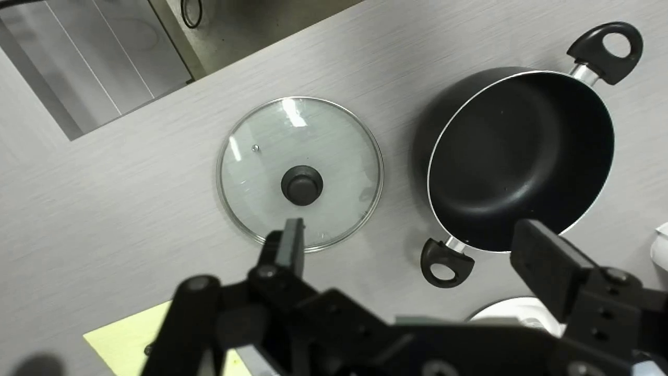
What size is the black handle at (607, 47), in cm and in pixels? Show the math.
Real span ≈ 7.1 cm
Endpoints: (590, 30), (631, 70)
Span in the image = √((631 − 590)² + (70 − 30)²) = 57 px
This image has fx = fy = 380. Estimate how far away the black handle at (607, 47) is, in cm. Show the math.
Distance = focal length × real span ÷ span in the image = 380 × 7.1 ÷ 57 = 47.3 cm
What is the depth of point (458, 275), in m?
0.559
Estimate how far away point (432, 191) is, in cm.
60.0
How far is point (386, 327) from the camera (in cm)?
8.8
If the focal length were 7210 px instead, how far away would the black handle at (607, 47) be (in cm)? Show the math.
Distance = focal length × real span ÷ span in the image = 7210 × 7.1 ÷ 57 = 898.1 cm
